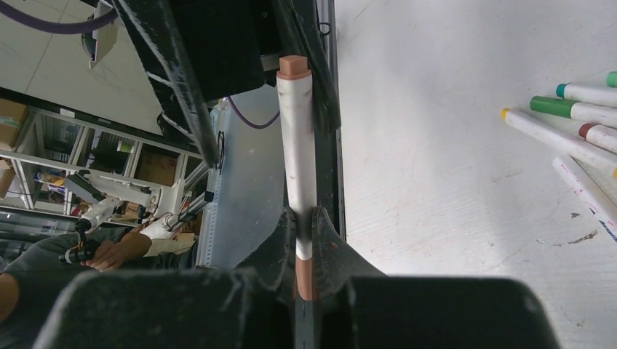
Question: Which of the green marker at (577,110) or the white marker at (572,174) leaves more empty space between itself and the top of the image?
Answer: The white marker

Question: With left and right reversed by mistake, which of the brown cap at (294,70) or the green marker at (577,110) would be picked as 'the one on the right'?
Answer: The brown cap

Question: Suppose the image is cut in two down the middle and only the right piece is saved. Is the green marker at (577,110) in the saved piece?
Answer: Yes

Question: Filling the blank in 'the brown cap at (294,70) is to the ___ of the white marker at (572,174)', which word makes it true, left or right?
Answer: Left

Question: Towing the green marker at (577,110) and the brown cap at (294,70) away from the lens together, is the brown cap at (294,70) the trailing one?
Answer: Yes

